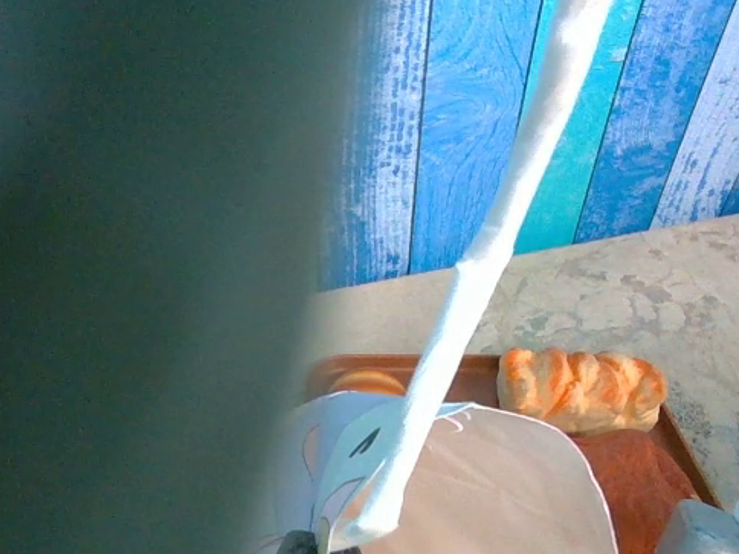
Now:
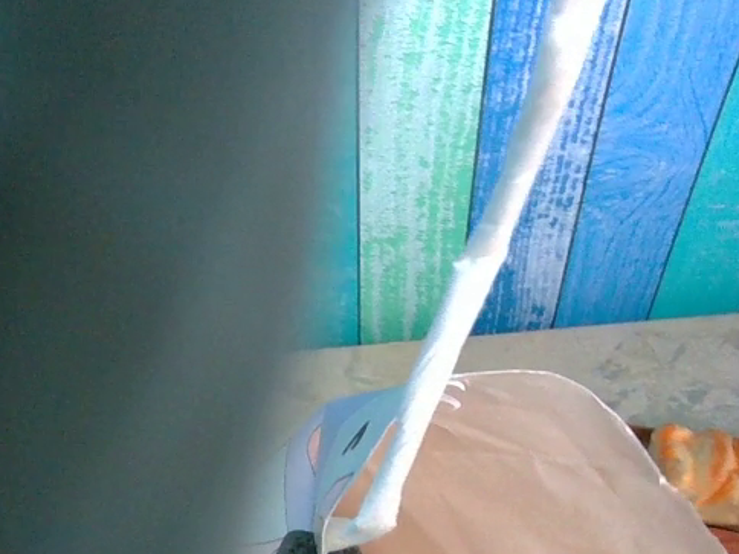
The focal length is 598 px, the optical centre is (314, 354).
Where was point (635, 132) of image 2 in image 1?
[460, 76]
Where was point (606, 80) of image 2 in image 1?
[427, 25]
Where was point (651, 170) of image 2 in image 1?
[478, 113]
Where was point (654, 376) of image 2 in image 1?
[501, 309]
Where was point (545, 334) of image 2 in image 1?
[403, 282]
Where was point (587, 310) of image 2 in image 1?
[438, 255]
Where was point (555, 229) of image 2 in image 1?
[398, 177]
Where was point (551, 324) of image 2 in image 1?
[407, 271]
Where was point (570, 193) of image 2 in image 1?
[407, 140]
